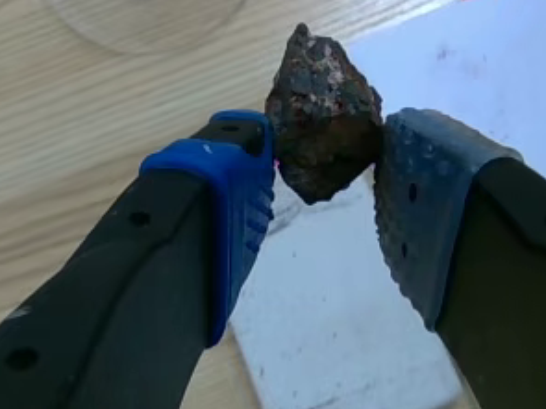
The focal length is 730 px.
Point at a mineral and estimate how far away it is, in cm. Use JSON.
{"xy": [326, 115], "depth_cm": 13.0}
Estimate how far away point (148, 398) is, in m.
0.096
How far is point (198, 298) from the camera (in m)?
0.115
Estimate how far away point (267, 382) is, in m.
0.237
